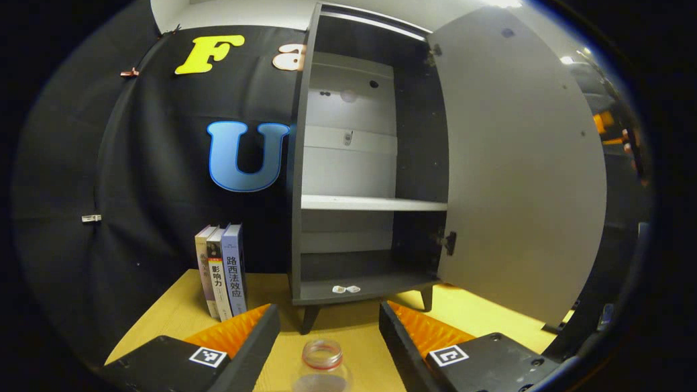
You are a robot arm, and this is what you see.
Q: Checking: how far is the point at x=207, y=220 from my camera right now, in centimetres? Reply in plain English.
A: The point at x=207, y=220 lies at roughly 66.0 cm from the camera.
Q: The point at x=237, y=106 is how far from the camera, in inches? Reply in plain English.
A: In this image, the depth of the point at x=237, y=106 is roughly 27.1 in.
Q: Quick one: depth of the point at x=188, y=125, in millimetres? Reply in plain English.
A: The range from the camera to the point at x=188, y=125 is 610 mm.
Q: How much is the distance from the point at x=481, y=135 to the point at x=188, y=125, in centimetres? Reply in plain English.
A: The Euclidean distance from the point at x=481, y=135 to the point at x=188, y=125 measures 92.9 cm.
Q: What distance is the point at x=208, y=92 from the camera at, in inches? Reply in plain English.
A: In camera coordinates, the point at x=208, y=92 has a depth of 24.8 in.
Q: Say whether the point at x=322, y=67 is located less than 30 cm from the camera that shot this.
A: no
